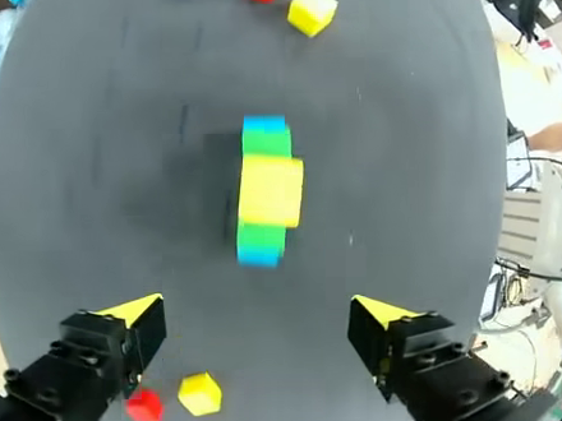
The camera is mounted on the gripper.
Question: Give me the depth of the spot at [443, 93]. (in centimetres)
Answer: 23.6 centimeters

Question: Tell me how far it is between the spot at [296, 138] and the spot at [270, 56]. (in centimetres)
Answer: 8.0 centimeters

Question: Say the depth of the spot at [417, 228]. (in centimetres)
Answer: 24.3 centimeters

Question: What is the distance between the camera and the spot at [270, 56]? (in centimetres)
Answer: 21.4 centimeters

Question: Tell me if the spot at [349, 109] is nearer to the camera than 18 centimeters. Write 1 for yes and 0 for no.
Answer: 0

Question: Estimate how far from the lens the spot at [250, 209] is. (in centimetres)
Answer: 13.5 centimeters

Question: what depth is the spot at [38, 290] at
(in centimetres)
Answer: 20.4 centimeters

